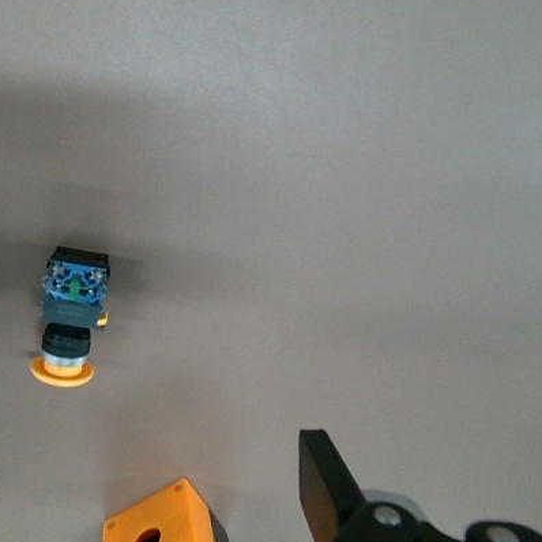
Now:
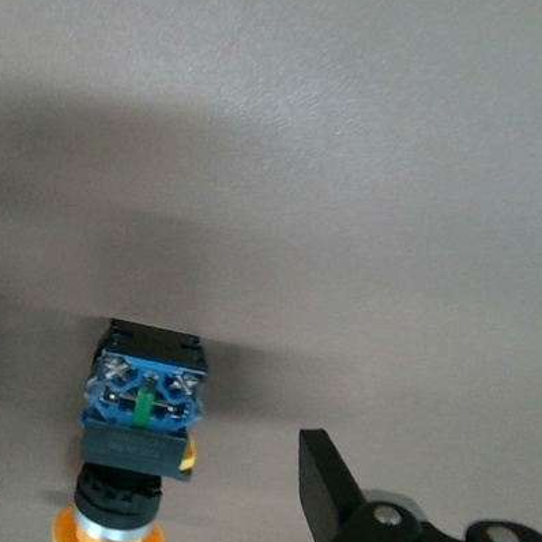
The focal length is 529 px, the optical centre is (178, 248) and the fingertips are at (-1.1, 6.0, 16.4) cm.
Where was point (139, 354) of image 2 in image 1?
[70, 261]
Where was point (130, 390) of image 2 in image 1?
[66, 281]
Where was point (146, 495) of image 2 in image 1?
[79, 338]
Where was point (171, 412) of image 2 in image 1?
[90, 292]
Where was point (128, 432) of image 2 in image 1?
[67, 304]
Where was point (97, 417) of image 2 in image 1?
[50, 296]
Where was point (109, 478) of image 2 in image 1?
[59, 330]
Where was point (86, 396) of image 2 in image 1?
[43, 285]
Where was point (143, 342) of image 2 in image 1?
[73, 255]
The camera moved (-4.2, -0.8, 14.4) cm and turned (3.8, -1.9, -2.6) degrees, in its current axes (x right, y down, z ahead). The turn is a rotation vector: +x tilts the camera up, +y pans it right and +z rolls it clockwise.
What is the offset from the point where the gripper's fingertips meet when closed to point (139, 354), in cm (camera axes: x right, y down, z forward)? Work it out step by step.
Same point in image 1: (70, 261)
Lens distortion: small
Corrected for the turn = (70, 261) rotated by (-3.8, 1.9, 2.6) degrees = (87, 292)
Parallax in y = 292 - 354 = -62 px
Pixels from centre = 292 - 248 = 44 px
Depth = (focal length * move down - pixels from centre * move ahead) / parallax = (529 * (-0.8) - 44 * 14.4) / (-62) = (-423.2 - 633.6) / (-62) = -1056.8 / (-62) = 17.0 cm
Right of the camera = (x - centre x) * depth / focal length = (139 - 178) * 17.0 / 529 = -1.3 cm
Down from the camera = (y - centre y) * depth / focal length = (354 - 248) * 17.0 / 529 = 3.4 cm
Offset = (right, down, depth) - fingertips = (-1.3, 3.4, 17.0) - (-1.1, 6.0, 16.4) = (-0.2, -2.6, 0.6) cm
Would closing now pinch that exact spot? no
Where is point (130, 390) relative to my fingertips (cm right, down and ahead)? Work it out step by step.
Same point in image 1: (66, 281)
Lens distortion: small
Corrected for the turn = (66, 281) rotated by (-3.8, 1.9, 2.6) degrees = (81, 311)
Parallax in y = 311 - 390 = -79 px
Pixels from centre = 311 - 248 = 63 px
Depth = (focal length * move down - pixels from centre * move ahead) / parallax = (529 * (-0.8) - 63 * 14.4) / (-79) = (-423.2 - 907.2) / (-79) = -1330.4 / (-79) = 16.8 cm
Right of the camera = (x - centre x) * depth / focal length = (130 - 178) * 16.8 / 529 = -1.5 cm
Down from the camera = (y - centre y) * depth / focal length = (390 - 248) * 16.8 / 529 = 4.5 cm
Offset = (right, down, depth) - fingertips = (-1.5, 4.5, 16.8) - (-1.1, 6.0, 16.4) = (-0.4, -1.5, 0.4) cm
Would closing now pinch that exact spot? maybe
